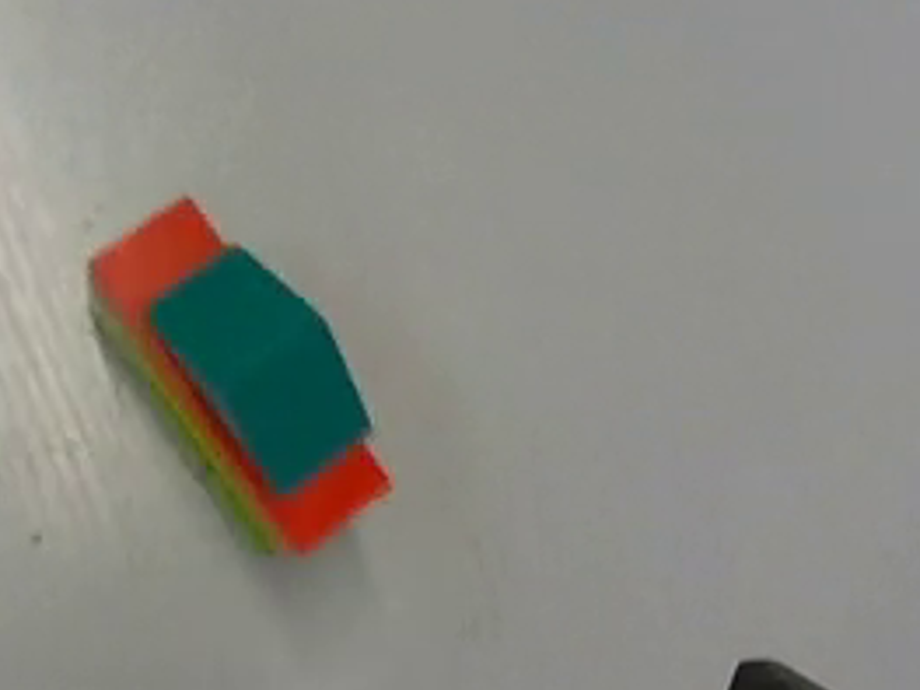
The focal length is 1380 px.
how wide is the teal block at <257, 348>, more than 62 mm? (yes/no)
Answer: no
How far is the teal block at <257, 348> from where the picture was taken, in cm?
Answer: around 27.4 cm
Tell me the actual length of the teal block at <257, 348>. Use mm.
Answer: around 47 mm
